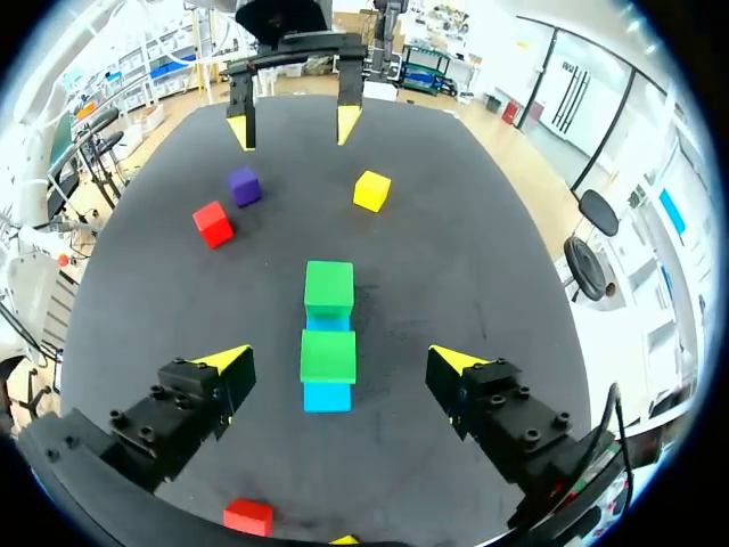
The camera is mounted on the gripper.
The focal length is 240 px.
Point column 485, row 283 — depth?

approximately 233 millimetres

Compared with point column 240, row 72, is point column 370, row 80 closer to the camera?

no

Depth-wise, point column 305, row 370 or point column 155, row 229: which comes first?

point column 305, row 370

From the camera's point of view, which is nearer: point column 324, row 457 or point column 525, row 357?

point column 324, row 457

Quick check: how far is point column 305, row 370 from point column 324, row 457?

approximately 88 millimetres

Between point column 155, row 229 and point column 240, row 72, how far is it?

approximately 207 millimetres

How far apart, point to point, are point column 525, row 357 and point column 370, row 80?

approximately 2744 millimetres

